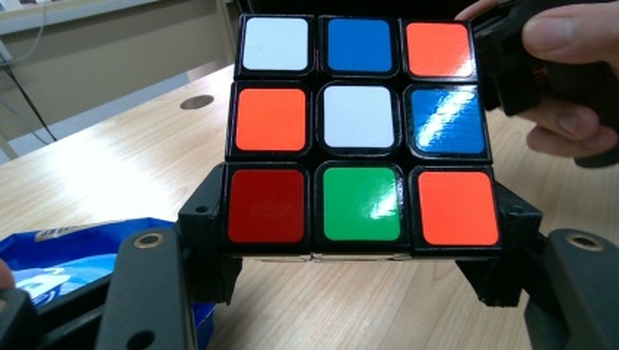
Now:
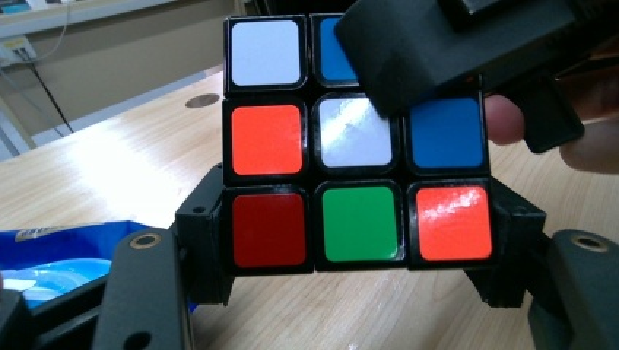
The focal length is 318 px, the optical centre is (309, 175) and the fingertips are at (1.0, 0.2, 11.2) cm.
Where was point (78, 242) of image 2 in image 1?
[100, 240]
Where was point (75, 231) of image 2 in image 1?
[96, 229]
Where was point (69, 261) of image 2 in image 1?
[94, 258]
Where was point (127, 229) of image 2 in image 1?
[149, 225]
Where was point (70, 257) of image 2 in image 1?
[95, 254]
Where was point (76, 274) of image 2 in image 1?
[103, 269]
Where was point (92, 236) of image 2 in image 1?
[115, 233]
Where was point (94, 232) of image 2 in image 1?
[116, 229]
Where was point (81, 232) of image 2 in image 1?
[103, 230]
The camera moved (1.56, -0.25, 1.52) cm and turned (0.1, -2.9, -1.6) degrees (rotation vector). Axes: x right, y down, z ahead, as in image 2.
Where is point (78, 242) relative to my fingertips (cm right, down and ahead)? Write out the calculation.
In image 1: (100, 240)
Lens distortion: small
Without the rotation = (100, 240) rotated by (-0.1, 2.9, 1.6) degrees = (121, 233)
Disparity in x = 121 − 78 = 43 px
Pixels from centre = 121 − 309 = -188 px
Depth = (focal length × move right − pixels from centre × move ahead) ÷ disparity = (318 × 1.56 − (-188) × 1.52) ÷ 43 = (496.08 − (-285.76)) ÷ 43 = 781.84 ÷ 43 = 18.2 cm
Right of the camera ≈ -13.4 cm
Down from the camera ≈ 3.9 cm
Offset = (right, down, depth) − fingertips = (-13.4, 3.9, 18.2) − (1.0, 0.2, 11.2) = (-14.4, 3.7, 7.0) cm
Between the fingers? no
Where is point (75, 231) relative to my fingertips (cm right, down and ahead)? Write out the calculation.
In image 1: (96, 229)
Lens distortion: small
Without the rotation = (96, 229) rotated by (-0.1, 2.9, 1.6) degrees = (117, 222)
Disparity in x = 117 − 75 = 42 px
Pixels from centre = 117 − 309 = -192 px
Depth = (focal length × move right − pixels from centre × move ahead) ÷ disparity = (318 × 1.56 − (-192) × 1.52) ÷ 42 = (496.08 − (-291.84)) ÷ 42 = 787.92 ÷ 42 = 18.8 cm
Right of the camera ≈ -14.0 cm
Down from the camera ≈ 3.4 cm
Offset = (right, down, depth) − fingertips = (-14.0, 3.4, 18.8) − (1.0, 0.2, 11.2) = (-15.0, 3.2, 7.6) cm
Between the fingers? no
